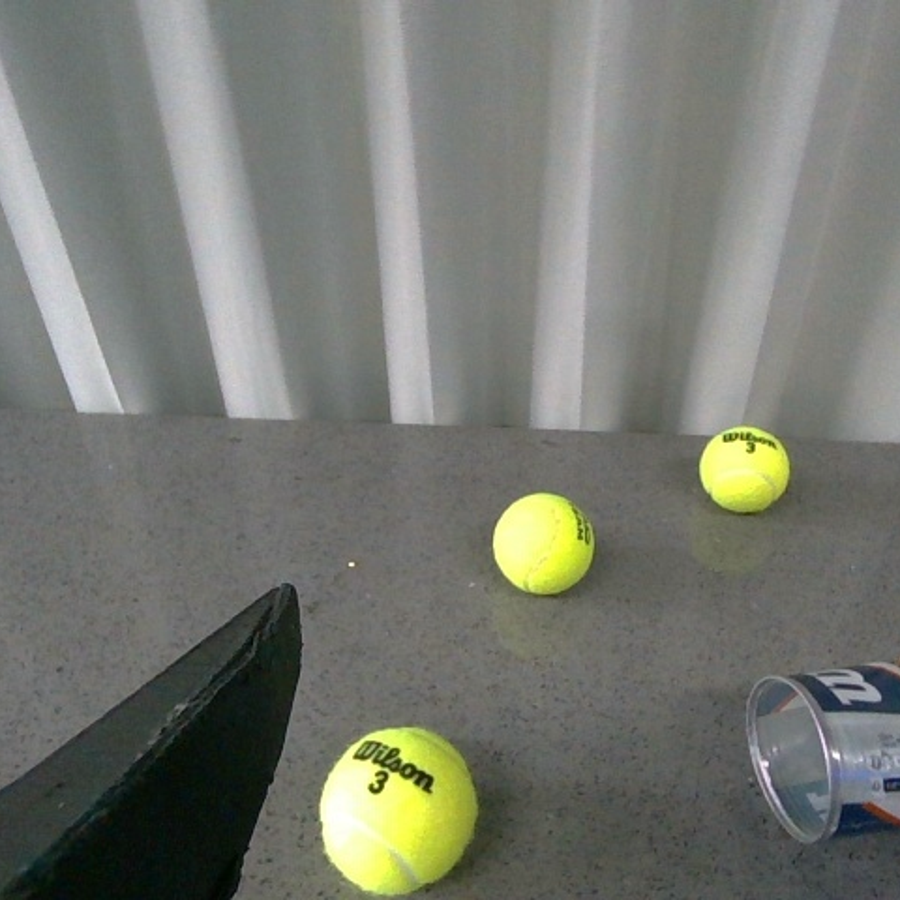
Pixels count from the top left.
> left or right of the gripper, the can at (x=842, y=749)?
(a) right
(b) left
a
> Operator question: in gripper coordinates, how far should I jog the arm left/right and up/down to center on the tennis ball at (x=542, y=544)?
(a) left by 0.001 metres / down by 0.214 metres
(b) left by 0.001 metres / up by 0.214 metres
a
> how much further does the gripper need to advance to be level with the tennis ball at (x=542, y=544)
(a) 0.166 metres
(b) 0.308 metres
b
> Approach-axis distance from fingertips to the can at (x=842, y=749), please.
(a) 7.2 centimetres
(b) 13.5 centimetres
b
